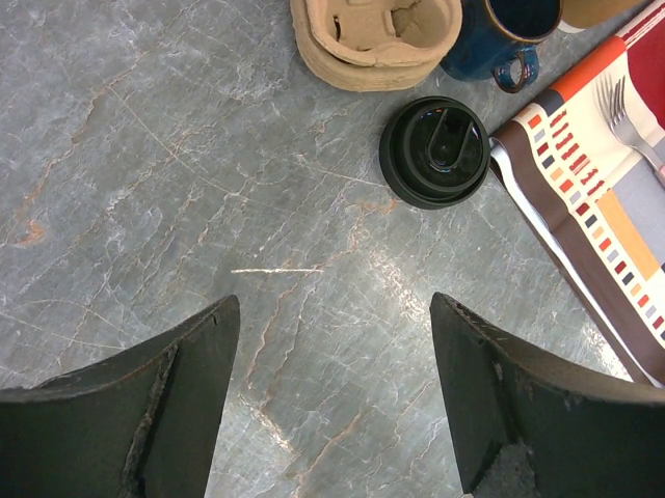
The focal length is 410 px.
the dark blue cup from gripper fingertips	236mm
sideways move to the black lid	right: 77mm
sensor-to-black lid distance	317mm
